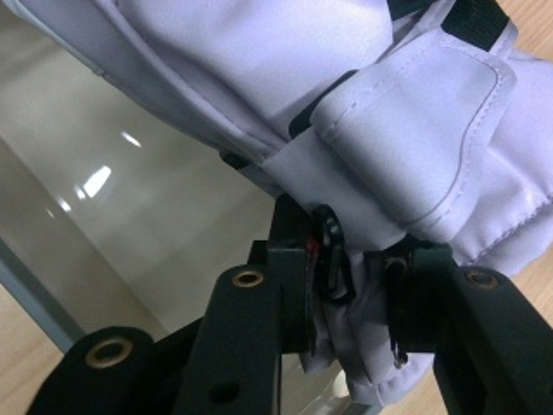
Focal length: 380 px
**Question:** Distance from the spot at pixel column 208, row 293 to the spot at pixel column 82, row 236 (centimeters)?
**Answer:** 7.6

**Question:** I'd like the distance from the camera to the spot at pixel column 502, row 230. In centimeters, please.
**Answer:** 8.5

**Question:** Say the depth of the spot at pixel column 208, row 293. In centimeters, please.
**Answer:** 22.6

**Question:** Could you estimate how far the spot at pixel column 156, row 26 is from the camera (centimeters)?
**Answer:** 8.8

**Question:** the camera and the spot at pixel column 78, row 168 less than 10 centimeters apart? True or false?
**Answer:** false

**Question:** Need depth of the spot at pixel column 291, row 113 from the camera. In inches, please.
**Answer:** 3.1

